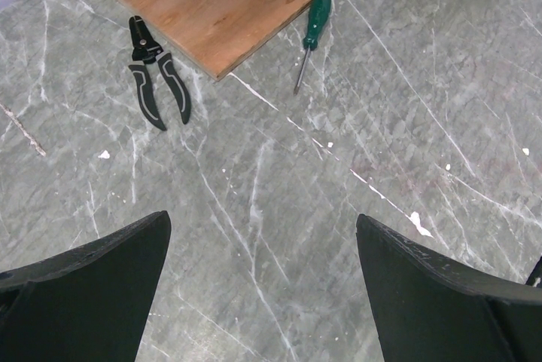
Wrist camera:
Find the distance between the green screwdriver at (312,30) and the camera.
About 42.3 centimetres
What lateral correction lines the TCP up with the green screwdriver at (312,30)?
5.1 centimetres to the right
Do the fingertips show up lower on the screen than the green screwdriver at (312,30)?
Yes
